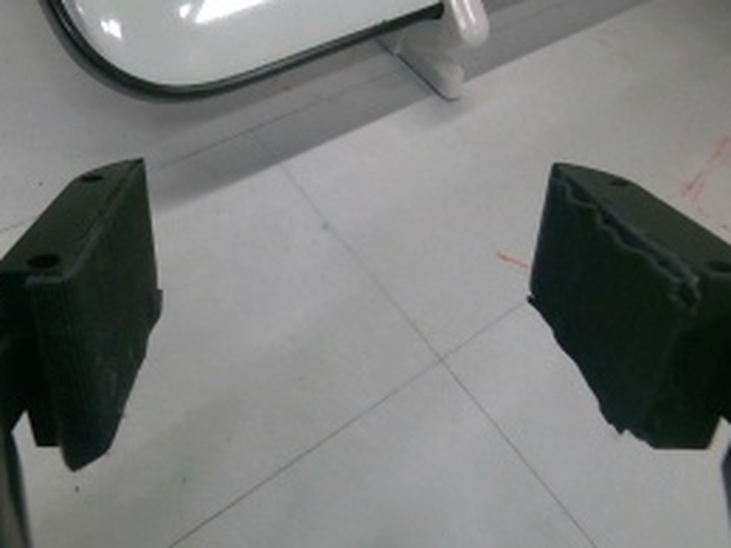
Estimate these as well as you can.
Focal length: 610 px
| the spot at pixel column 254, row 49 depth from viewpoint | 15.6 cm. |
| the spot at pixel column 260, row 133 depth from viewpoint | 18.6 cm. |
| the spot at pixel column 63, row 524 depth from viewpoint | 11.9 cm. |
| the spot at pixel column 493, row 389 depth from viewpoint | 15.7 cm. |
| the spot at pixel column 125, row 456 depth from viewpoint | 12.8 cm. |
| the spot at pixel column 440, row 282 depth from viewpoint | 17.1 cm. |
| the spot at pixel column 316, row 274 observed depth | 16.4 cm. |
